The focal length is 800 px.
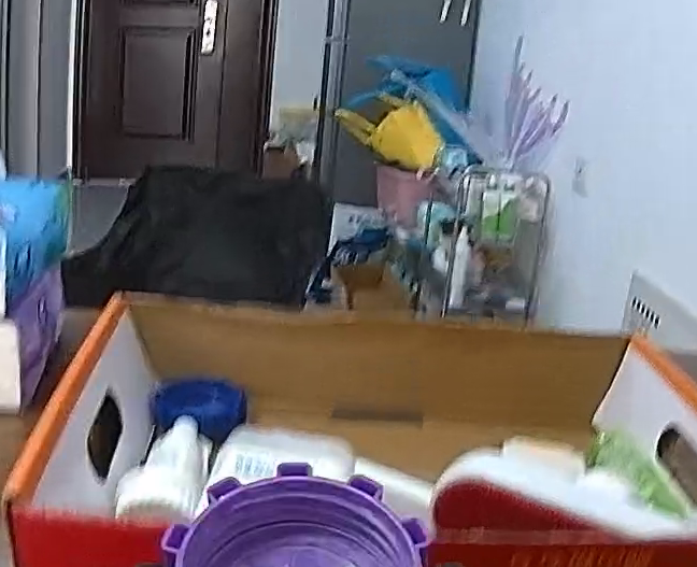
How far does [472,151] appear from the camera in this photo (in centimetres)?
242.2

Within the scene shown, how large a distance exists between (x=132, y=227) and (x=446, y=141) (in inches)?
48.39

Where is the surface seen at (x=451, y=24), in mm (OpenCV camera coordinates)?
(401, -1010, 2998)

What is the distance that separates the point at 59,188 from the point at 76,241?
10.262ft

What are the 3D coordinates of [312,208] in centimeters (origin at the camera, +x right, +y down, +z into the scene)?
(-7.7, -16.5, 175.1)

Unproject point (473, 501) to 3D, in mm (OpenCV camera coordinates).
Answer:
(56, 95, 343)

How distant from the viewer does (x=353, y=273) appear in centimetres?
248.7

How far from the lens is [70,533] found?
10.08 inches

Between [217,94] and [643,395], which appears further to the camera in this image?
[217,94]

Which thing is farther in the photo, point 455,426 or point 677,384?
point 455,426

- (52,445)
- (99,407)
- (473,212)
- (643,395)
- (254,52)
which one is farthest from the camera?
(254,52)

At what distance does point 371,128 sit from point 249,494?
272.2 centimetres

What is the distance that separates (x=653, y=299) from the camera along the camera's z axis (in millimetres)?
1506

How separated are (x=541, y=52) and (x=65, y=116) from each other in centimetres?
312.9

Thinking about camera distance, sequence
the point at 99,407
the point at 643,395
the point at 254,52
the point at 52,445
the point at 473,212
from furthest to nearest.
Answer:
1. the point at 254,52
2. the point at 473,212
3. the point at 643,395
4. the point at 99,407
5. the point at 52,445

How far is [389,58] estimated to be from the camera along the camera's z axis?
2.727 metres

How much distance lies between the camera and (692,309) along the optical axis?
4.534 ft

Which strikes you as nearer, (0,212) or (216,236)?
(0,212)

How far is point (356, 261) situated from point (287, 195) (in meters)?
1.087

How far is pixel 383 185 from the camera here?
294.7 cm

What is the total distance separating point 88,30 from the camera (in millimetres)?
4450

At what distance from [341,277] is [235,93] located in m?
2.553

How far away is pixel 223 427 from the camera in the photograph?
444 millimetres
